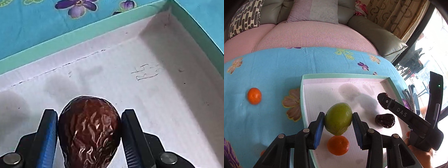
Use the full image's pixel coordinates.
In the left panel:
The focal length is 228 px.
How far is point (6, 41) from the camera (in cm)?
23.3
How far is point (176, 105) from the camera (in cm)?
15.3
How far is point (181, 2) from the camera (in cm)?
21.1
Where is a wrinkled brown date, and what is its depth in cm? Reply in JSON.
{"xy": [89, 136], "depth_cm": 10.0}
